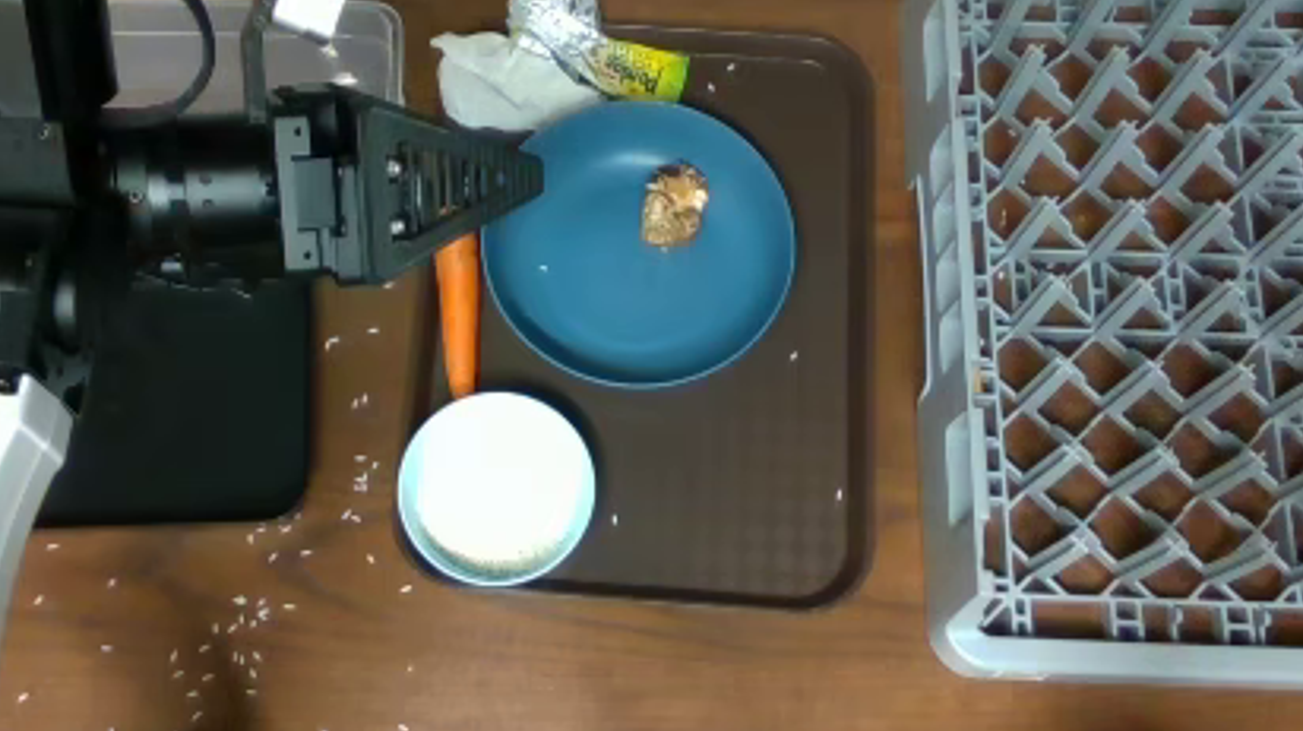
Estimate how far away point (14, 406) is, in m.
0.447
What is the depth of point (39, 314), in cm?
45.7
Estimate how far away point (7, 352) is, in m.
0.449
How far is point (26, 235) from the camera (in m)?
0.466
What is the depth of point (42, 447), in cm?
46.7
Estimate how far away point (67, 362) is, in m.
0.485
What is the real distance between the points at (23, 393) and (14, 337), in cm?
1.8
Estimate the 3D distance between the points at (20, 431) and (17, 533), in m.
0.039
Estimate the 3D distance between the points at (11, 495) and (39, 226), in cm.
8.7
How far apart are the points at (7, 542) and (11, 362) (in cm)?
6.0
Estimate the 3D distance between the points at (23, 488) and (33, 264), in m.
0.072
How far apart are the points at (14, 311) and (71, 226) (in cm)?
3.9
